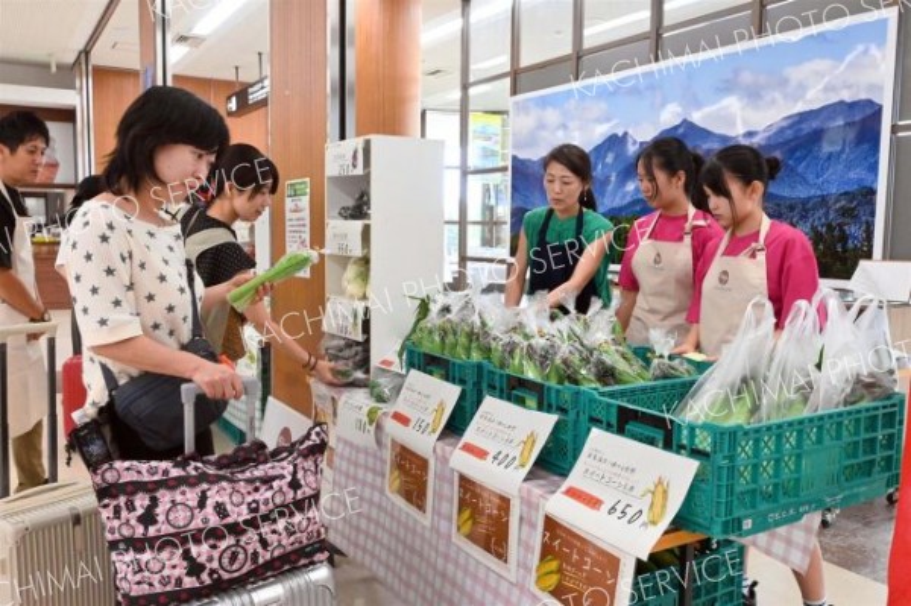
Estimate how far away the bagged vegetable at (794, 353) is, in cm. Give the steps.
Endpoints: (808, 302), (779, 420)
Physical span ≈ 24.9 cm
Span in the image = sqrt((808 - 779)^2 + (420 - 302)^2) = 122 px
Focal length ≈ 760 px
Distance from the camera = focal length * physical span / span in the image = 760 * 24.9 / 122 = 155.1 cm
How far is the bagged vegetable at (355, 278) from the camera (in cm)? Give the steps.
Endpoints: (357, 257), (356, 299)
Physical span ≈ 17.9 cm
Span in the image = sqrt((357 - 356)^2 + (299 - 257)^2) = 42 px
Distance from the camera = focal length * physical span / span in the image = 760 * 17.9 / 42 = 323.9 cm
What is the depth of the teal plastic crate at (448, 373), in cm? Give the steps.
Endpoints: (408, 347), (461, 434)
Physical span ≈ 27.2 cm
Span in the image = sqrt((461 - 408)^2 + (434 - 347)^2) = 102 px
Distance from the camera = focal length * physical span / span in the image = 760 * 27.2 / 102 = 202.7 cm
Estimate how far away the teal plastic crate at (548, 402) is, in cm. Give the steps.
Endpoints: (482, 393), (587, 419)
Physical span ≈ 24.1 cm
Span in the image = sqrt((587 - 482)^2 + (419 - 393)^2) = 108 px
Distance from the camera = focal length * physical span / span in the image = 760 * 24.1 / 108 = 169.6 cm
